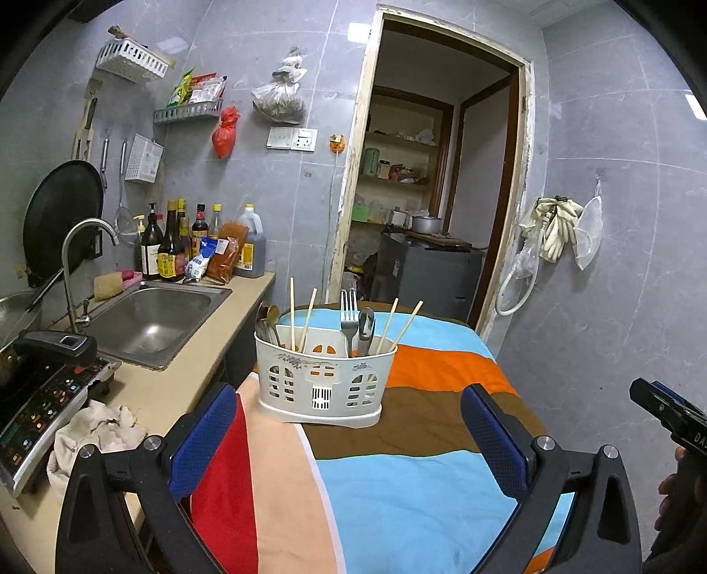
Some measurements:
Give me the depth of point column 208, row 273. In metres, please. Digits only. 0.837
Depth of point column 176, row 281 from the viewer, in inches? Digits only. 30.3
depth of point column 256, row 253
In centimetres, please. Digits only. 87.7
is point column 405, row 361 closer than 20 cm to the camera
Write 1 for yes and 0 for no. 0
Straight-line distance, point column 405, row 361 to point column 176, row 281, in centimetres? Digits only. 74.7
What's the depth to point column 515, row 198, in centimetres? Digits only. 95.1
